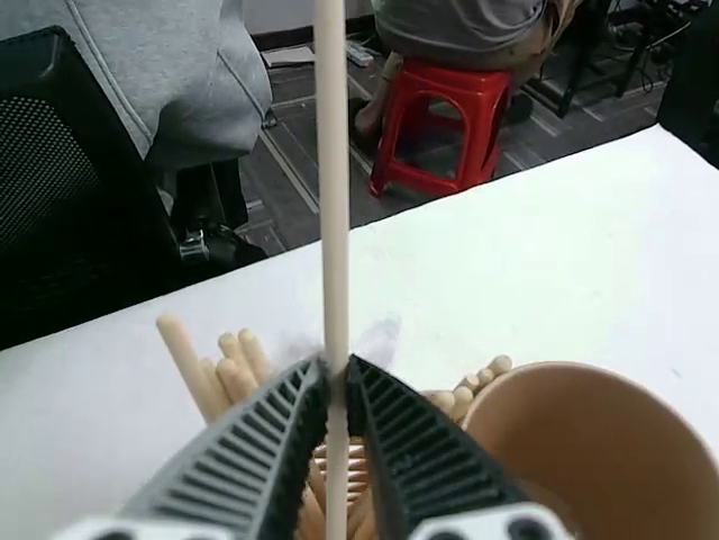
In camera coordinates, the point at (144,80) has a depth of 47.6 cm.
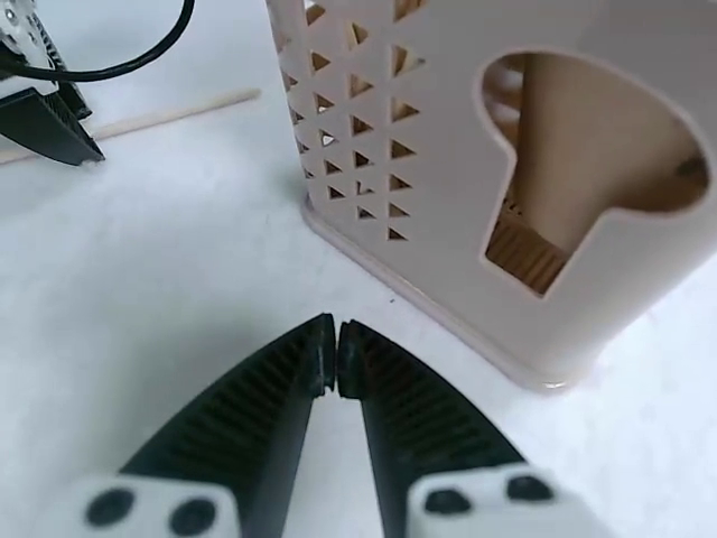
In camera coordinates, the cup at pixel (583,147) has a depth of 11.5 cm.
